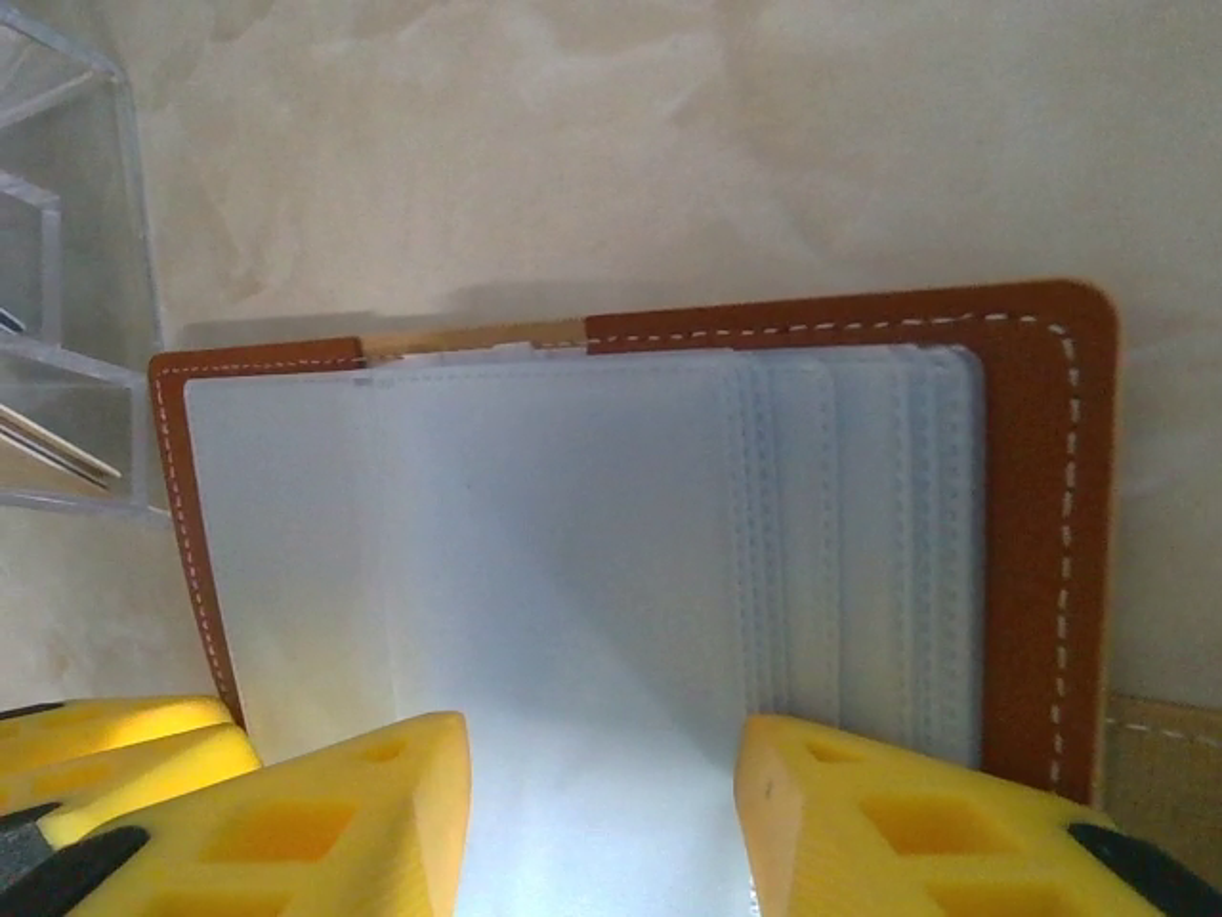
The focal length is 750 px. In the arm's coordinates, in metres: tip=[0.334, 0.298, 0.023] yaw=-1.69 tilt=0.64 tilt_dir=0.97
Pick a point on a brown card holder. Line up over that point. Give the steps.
Brown card holder: pixel (1041, 339)
Spot straight below the gripper: (647, 724)
Offset right in the picture ≈ 0.042 m
Offset up in the picture ≈ 0.050 m
Picture right, in the arm's axes = (cos(yaw), sin(yaw)) = (cos(-1.69), sin(-1.69)) = (-0.119, -0.993)
Picture up, in the arm's axes = (-sin(yaw), cos(yaw)) = (0.993, -0.119)
Move = offset right · picture right + offset up · picture up = 0.042 · (-0.119, -0.993) + 0.050 · (0.993, -0.119) = (0.045, -0.048) m
Target = tip + move = (0.334, 0.298) + (0.045, -0.048) = (0.379, 0.250) m
Distance to move = √(0.045² + (-0.048)²) = 0.066 m
Lined up already (within 0.02 m)? 0.066 ≥ 0.02, so no
